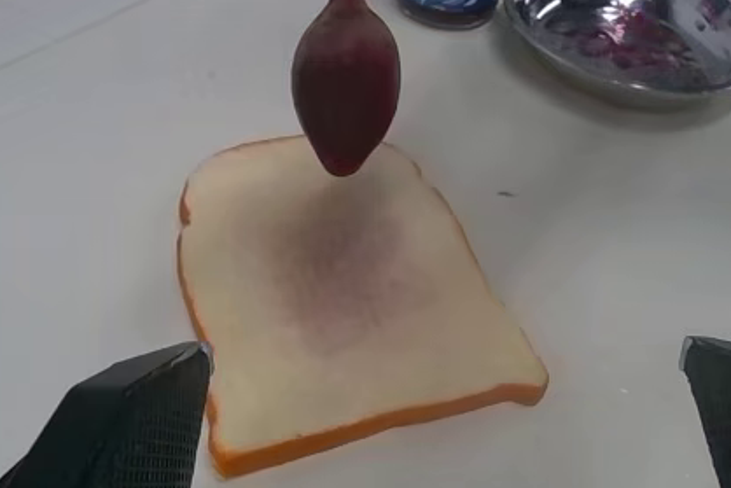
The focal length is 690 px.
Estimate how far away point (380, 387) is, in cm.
21.6
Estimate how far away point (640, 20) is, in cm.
39.2
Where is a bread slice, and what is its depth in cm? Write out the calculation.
Position in the image: (350, 298)
Edge pixels: (192, 322), (473, 253)
Apparent span = sqrt((473 - 192)^2 + (322 - 253)^2) = 289 px
Physical span ≈ 10.1 cm
Depth = focal length * physical span / apparent span = 690 * 10.1 / 289 = 24.1 cm
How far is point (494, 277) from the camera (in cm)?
26.5
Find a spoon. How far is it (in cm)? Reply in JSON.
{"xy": [343, 55], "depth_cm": 16.4}
